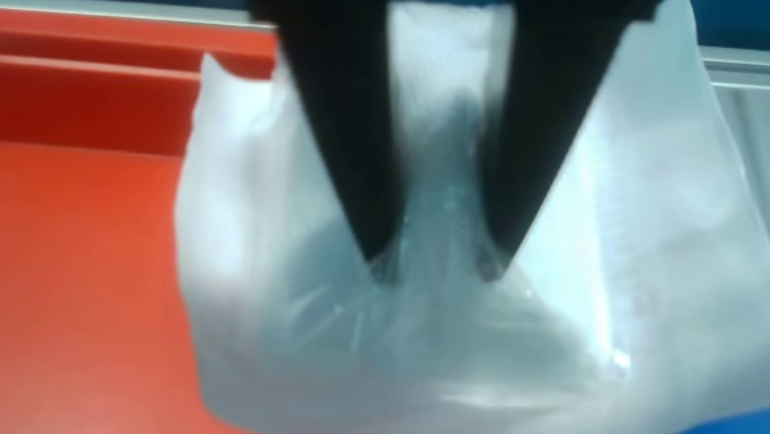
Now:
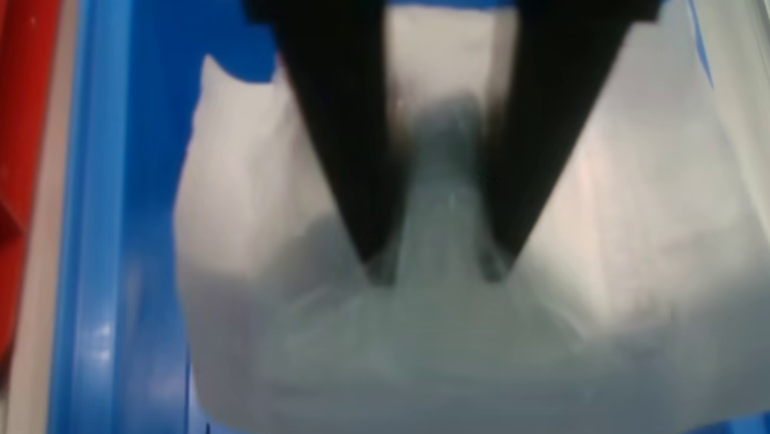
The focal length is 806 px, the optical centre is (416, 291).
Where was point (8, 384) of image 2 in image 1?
out of view
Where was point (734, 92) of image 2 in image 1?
out of view
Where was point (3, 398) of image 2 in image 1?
out of view
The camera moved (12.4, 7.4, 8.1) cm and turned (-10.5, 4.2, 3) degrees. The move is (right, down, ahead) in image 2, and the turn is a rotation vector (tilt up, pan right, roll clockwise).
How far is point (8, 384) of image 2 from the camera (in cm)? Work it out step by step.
In image 1: out of view, so can't triangulate
Estimated depth ~ 27.4 cm
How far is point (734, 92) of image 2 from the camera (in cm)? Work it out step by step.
In image 1: out of view, so can't triangulate
Estimated depth ~ 36.3 cm
